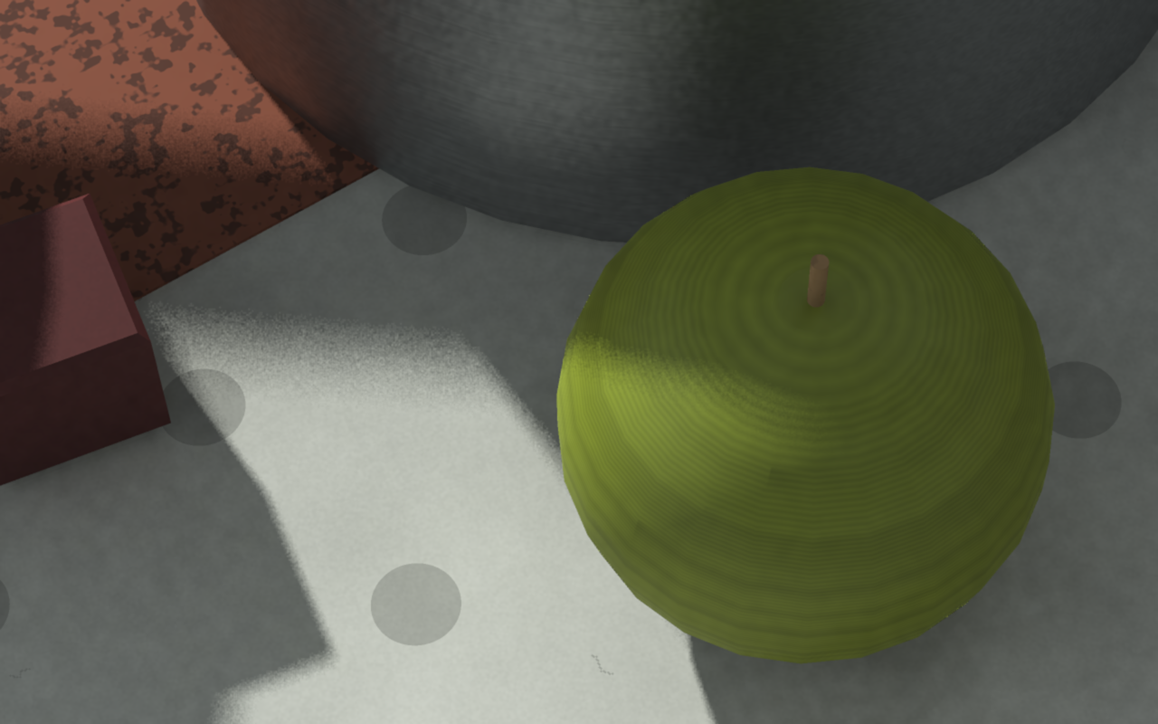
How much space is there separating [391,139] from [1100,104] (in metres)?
0.12

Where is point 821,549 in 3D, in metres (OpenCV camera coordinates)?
(0.034, 0.026, 0.459)

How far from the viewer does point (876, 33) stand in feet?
1.62

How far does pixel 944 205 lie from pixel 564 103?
7.5 cm

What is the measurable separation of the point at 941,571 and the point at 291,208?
0.14 meters

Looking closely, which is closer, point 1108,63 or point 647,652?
point 647,652

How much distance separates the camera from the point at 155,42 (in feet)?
1.85

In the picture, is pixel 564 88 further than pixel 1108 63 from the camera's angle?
No

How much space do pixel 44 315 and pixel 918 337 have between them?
13.6cm

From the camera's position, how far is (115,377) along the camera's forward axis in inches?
20.01

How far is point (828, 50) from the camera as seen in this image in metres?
0.49

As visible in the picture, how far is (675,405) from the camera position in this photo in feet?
1.51

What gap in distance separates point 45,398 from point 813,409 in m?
0.12

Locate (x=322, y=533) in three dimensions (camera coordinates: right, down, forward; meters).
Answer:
(-0.040, 0.027, 0.519)

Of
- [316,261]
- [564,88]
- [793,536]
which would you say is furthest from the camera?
[316,261]

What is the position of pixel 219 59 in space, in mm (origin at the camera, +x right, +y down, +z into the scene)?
(-61, -52, 562)

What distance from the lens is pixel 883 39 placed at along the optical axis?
0.50m

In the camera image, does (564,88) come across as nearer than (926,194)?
Yes

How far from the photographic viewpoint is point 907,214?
18.68 inches

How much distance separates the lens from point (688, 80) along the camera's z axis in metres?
0.50

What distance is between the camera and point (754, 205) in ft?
1.55

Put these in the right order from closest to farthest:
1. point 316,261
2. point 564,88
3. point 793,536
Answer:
point 793,536 → point 564,88 → point 316,261

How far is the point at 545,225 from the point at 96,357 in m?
0.08
